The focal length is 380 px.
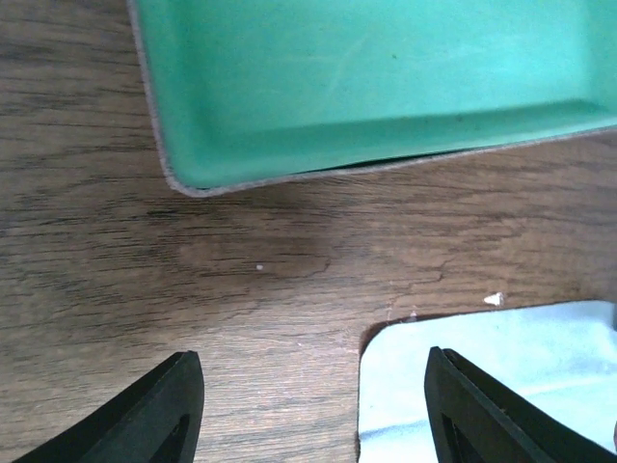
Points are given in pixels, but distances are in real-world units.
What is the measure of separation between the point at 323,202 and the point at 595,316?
0.454ft

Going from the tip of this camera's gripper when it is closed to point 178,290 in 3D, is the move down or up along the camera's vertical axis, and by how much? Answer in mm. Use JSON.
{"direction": "up", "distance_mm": 18}

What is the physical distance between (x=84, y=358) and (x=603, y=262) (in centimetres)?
20.1

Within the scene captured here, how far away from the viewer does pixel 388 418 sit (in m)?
0.141

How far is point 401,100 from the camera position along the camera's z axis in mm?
122

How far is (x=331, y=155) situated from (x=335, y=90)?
0.92 inches

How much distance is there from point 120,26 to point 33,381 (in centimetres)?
9.9

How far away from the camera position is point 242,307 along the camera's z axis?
0.119 metres

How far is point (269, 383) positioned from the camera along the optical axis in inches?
4.91

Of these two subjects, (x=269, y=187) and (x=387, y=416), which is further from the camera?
(x=387, y=416)

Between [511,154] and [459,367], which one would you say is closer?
[459,367]

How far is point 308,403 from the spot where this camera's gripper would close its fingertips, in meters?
0.042

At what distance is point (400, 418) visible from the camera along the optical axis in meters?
0.143

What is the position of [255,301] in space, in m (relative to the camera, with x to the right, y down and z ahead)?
(-0.018, 0.021, 0.120)

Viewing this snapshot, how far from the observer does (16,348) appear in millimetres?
101

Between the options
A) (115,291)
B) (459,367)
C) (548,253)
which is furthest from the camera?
(548,253)

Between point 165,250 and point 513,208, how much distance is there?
0.126 meters

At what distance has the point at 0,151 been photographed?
9.4 cm

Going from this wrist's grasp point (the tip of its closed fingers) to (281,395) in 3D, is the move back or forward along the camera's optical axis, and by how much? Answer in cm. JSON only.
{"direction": "forward", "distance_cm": 3.2}

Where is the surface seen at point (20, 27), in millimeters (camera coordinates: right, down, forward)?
(-72, -51, 92)

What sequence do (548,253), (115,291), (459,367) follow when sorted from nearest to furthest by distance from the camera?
(459,367), (115,291), (548,253)

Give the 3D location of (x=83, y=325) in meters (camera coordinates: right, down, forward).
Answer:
(-0.065, 0.026, 0.106)

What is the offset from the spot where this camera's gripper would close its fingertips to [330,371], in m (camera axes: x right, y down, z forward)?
(0.006, 0.013, 0.036)

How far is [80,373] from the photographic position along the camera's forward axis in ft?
0.352

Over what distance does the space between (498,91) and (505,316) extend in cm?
8.7

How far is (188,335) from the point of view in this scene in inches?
4.52
